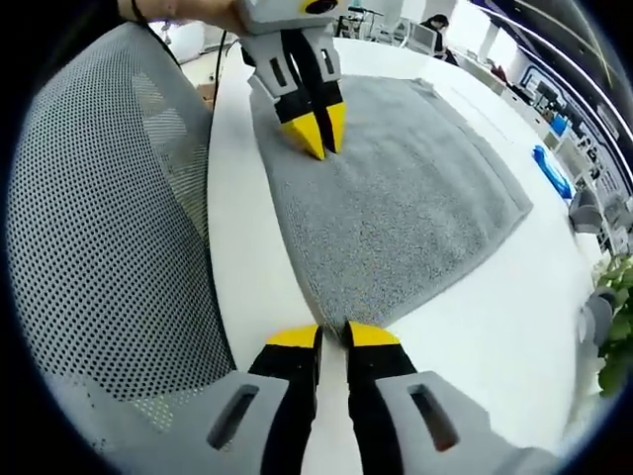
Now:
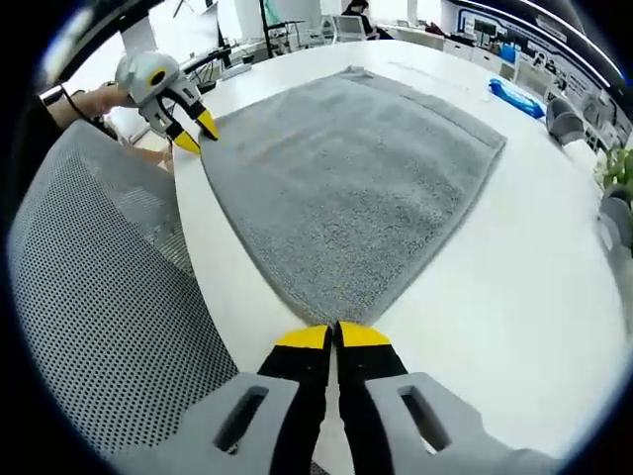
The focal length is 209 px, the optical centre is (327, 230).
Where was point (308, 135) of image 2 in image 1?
[366, 128]
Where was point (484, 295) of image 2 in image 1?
[474, 336]
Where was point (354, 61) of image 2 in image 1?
[423, 75]
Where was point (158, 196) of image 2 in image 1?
[188, 126]
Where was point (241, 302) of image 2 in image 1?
[258, 271]
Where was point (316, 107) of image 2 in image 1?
[379, 104]
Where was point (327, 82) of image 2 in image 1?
[393, 84]
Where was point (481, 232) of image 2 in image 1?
[489, 280]
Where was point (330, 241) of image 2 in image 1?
[365, 241]
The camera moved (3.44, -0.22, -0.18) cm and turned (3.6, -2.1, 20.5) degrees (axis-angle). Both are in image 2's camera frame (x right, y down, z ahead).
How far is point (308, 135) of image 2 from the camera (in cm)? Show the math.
In image 1: (366, 128)
Lens distortion: too large to triangulate
Depth ~ 22.9 cm
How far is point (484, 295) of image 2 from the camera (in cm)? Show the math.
In image 1: (474, 336)
Lens distortion: too large to triangulate
Depth ~ 11.8 cm
